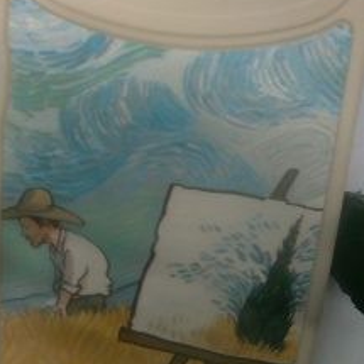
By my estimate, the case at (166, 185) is 0.076 m from the camera.
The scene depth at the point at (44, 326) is 0.076 m.
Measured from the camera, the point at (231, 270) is 0.080 m away.
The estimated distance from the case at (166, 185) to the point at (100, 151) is 0.015 m.
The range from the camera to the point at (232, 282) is 0.081 m.
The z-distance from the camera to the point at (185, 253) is 0.078 m.
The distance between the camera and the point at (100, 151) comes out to 0.072 m.
